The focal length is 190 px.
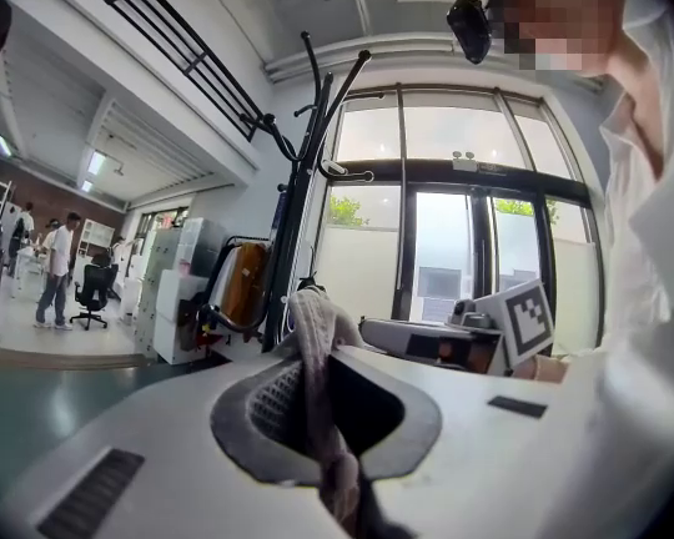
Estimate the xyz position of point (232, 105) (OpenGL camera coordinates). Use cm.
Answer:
(-136.6, 220.3, -174.5)

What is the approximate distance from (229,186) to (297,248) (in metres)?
2.69

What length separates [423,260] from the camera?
1.81 m

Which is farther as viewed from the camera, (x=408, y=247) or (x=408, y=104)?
(x=408, y=104)

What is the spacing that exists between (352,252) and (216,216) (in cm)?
192.1

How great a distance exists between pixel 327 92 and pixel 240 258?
1377 mm

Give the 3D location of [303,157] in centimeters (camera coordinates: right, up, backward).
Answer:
(-6.1, 21.7, -32.3)

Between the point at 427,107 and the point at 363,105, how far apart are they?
976 mm

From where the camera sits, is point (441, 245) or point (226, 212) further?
point (226, 212)

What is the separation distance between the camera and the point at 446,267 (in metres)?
1.74

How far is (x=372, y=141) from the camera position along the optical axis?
2.15 metres

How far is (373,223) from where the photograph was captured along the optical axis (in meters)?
1.98

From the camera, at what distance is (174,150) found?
170.0 centimetres

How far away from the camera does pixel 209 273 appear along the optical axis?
1.87 m

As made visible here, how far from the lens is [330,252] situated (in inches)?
80.34

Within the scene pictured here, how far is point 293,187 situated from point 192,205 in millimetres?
3218

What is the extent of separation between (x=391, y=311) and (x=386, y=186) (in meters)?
1.36

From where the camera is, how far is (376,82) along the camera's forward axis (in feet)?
7.20

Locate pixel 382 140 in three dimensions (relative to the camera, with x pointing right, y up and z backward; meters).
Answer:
(0.632, 1.671, -2.119)

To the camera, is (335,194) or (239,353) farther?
(335,194)

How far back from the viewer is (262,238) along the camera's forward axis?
172.7 cm
